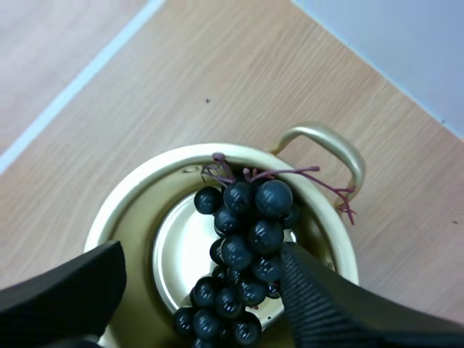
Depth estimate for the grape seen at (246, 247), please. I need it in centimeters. roughly 15.8 cm
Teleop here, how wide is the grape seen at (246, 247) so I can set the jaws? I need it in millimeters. roughly 17 mm
